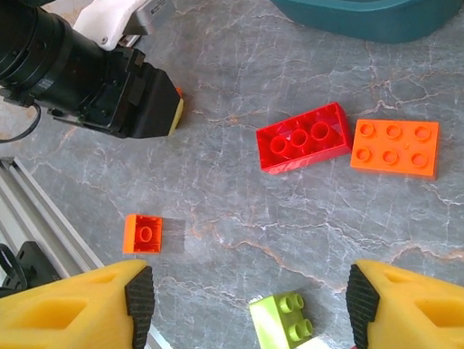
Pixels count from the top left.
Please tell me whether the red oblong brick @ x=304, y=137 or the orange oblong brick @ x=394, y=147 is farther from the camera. My answer is the red oblong brick.
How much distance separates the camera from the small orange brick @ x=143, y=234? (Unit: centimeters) Depth: 31.0 cm.
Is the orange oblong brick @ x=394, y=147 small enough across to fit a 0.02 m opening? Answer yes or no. no
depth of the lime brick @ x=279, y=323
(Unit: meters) The depth is 0.209 m.
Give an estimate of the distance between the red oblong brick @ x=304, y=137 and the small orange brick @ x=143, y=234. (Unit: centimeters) It's about 16.7 cm.
